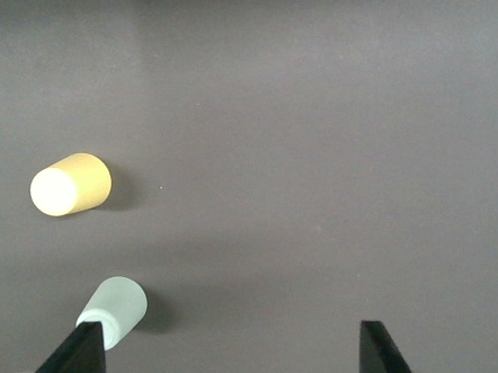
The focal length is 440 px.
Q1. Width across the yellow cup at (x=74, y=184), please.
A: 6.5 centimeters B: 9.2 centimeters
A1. A

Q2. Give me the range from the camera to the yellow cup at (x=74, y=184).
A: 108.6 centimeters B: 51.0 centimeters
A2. B

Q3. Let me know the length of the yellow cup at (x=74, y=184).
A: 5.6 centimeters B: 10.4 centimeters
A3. B

